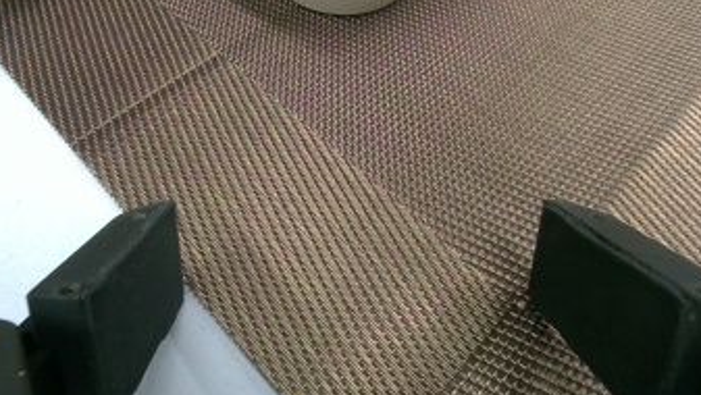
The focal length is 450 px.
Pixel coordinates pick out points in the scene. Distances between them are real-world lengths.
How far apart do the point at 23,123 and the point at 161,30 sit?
0.161 ft

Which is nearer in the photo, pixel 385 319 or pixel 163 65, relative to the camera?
pixel 385 319

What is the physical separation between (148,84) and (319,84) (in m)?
0.050

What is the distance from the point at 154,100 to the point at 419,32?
0.274ft

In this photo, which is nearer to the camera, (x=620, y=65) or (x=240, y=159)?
(x=240, y=159)

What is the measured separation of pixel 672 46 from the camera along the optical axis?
149 millimetres

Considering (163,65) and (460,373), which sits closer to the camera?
(460,373)

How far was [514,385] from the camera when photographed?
98mm

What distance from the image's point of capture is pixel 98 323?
59 millimetres

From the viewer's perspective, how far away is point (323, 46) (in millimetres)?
139

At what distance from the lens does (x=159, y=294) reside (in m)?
0.077

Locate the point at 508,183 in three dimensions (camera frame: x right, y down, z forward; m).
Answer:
(0.041, -0.004, 0.120)

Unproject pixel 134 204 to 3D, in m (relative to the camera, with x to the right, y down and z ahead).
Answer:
(-0.055, 0.002, 0.110)

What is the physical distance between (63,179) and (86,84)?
33 mm

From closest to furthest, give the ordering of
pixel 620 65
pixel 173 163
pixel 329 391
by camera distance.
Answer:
pixel 329 391
pixel 173 163
pixel 620 65

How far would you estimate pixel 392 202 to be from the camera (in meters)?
0.116

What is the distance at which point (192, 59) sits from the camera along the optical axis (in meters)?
0.134

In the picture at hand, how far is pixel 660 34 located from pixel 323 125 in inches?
4.51

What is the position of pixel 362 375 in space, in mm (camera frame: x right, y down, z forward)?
(2, 38, 96)

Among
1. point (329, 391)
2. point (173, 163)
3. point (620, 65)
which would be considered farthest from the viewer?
point (620, 65)

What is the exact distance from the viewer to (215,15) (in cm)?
14.3

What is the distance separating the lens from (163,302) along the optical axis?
79 millimetres

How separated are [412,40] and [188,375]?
0.372 feet
